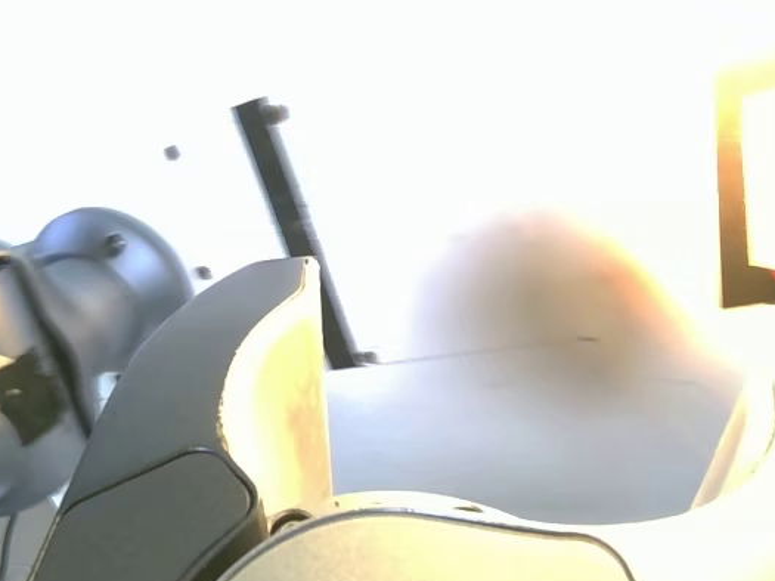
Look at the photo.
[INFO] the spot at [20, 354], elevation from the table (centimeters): 10.0
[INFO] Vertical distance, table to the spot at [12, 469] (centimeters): 12.5
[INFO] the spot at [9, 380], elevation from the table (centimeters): 11.0
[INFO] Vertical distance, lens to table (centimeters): 26.9
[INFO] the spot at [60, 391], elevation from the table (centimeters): 9.1
